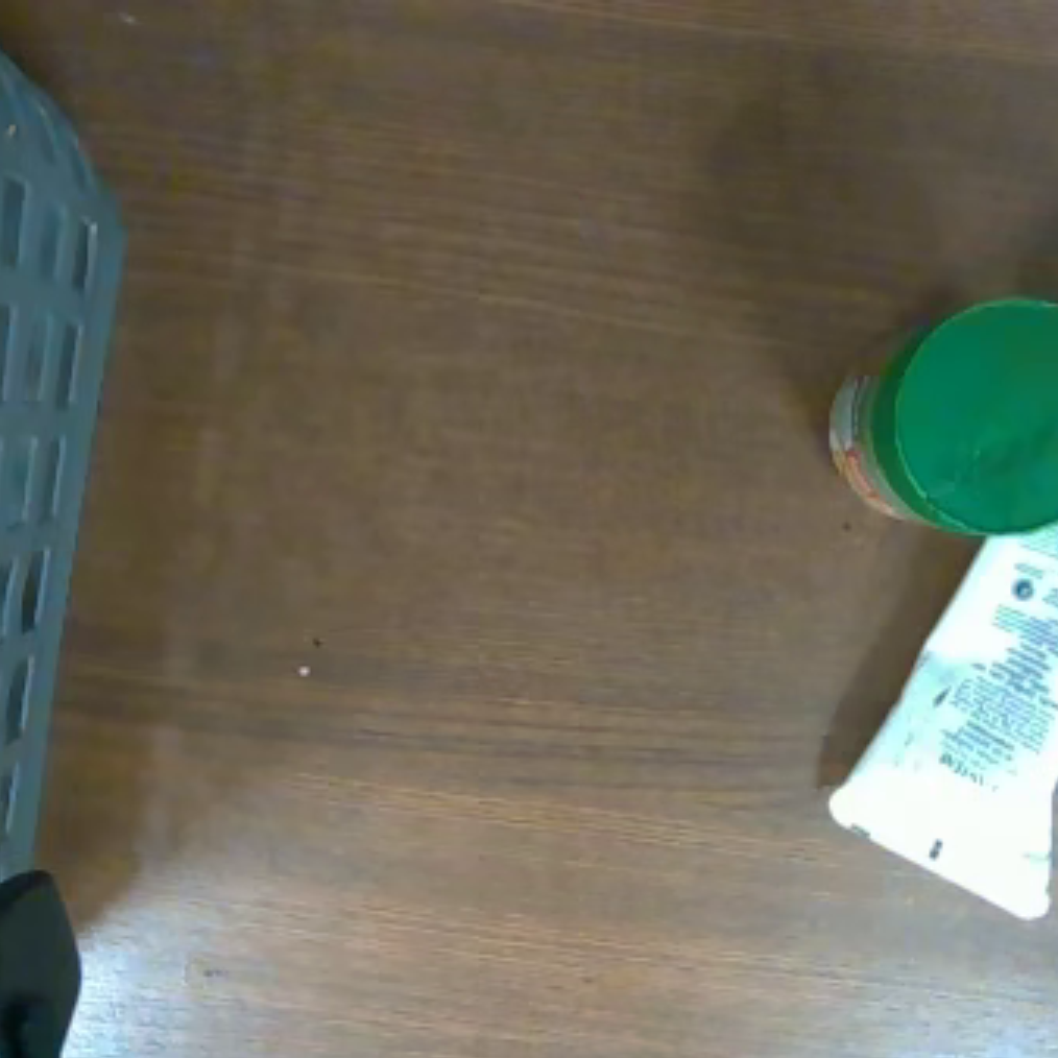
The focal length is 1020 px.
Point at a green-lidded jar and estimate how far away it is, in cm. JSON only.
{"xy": [978, 433], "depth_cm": 27.8}
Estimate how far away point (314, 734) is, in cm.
37.6
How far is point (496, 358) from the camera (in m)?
0.361
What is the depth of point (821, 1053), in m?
0.385
